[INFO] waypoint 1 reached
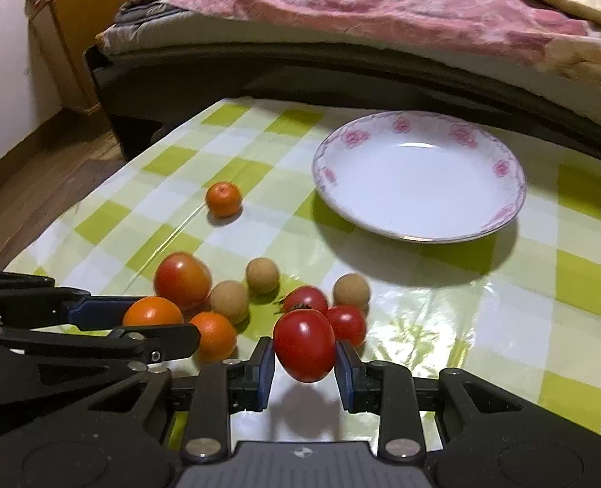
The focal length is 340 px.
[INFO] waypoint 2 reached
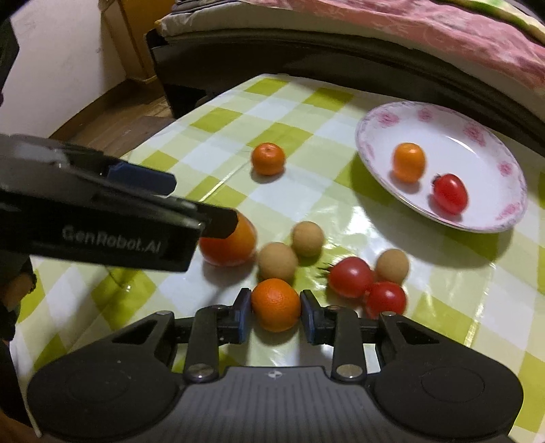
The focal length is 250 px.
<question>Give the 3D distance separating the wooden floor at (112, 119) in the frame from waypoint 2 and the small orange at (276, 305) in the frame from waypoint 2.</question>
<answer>It's about 142.9 cm.</answer>
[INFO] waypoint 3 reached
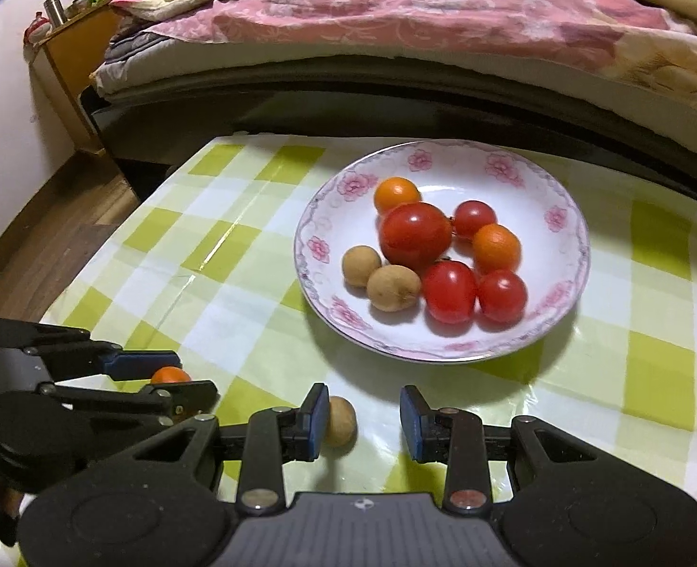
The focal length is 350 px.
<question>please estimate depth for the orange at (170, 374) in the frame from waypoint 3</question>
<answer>Roughly 17.7 cm.</answer>
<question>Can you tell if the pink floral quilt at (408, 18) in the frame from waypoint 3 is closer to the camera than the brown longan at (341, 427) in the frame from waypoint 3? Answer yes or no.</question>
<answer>no</answer>
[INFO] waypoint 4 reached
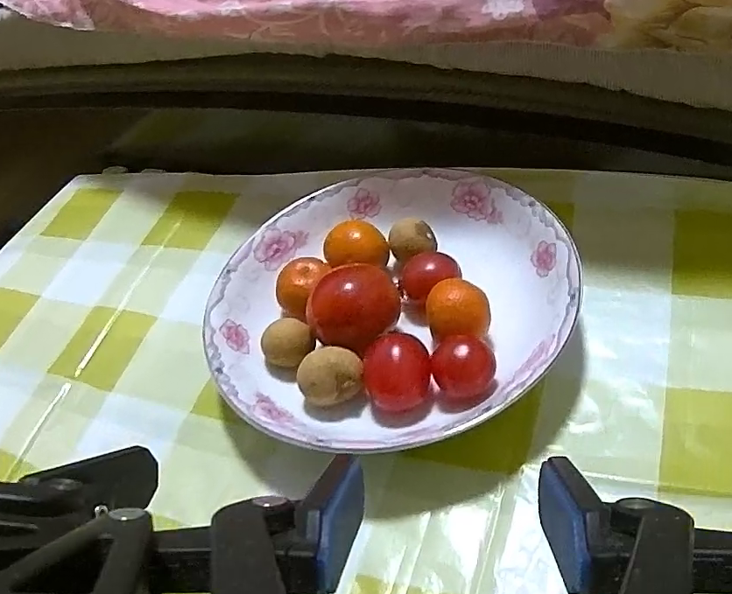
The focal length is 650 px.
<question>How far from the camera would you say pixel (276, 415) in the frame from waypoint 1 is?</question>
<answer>Somewhere near 17.8 cm.</answer>
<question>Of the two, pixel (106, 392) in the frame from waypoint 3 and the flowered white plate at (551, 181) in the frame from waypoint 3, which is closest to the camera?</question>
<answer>Pixel (106, 392) in the frame from waypoint 3, by the look of it.</answer>
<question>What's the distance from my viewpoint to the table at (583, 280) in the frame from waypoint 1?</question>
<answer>Maybe 19.6 cm.</answer>
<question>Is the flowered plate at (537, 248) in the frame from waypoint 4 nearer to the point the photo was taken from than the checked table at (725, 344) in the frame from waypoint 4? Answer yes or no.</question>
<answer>no</answer>
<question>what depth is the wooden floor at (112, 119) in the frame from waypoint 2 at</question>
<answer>Depth: 105.0 cm.</answer>
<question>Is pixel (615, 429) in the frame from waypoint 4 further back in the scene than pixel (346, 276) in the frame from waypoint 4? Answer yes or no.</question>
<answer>no</answer>
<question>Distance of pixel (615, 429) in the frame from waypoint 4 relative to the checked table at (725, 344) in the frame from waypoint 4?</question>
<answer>About 7.3 cm apart.</answer>
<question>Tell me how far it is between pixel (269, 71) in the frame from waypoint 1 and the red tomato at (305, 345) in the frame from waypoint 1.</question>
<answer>41.3 cm or so.</answer>
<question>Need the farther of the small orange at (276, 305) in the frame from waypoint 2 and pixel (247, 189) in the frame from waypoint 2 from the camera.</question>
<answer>Pixel (247, 189) in the frame from waypoint 2 is farther.</answer>
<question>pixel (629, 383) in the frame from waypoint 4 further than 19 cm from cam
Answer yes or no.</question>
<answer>yes</answer>
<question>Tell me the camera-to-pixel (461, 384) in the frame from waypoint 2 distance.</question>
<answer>Its depth is about 4.2 cm.</answer>
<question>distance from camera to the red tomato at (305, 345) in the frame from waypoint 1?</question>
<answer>Roughly 12.6 cm from the viewpoint.</answer>
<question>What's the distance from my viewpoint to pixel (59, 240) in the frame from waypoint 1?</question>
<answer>31.1 cm, roughly.</answer>
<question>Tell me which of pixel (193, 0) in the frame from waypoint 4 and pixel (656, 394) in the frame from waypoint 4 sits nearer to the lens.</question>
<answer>Pixel (656, 394) in the frame from waypoint 4, it seems.</answer>
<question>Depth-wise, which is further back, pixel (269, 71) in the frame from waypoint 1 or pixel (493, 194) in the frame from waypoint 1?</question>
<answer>Pixel (269, 71) in the frame from waypoint 1 lies farther out.</answer>
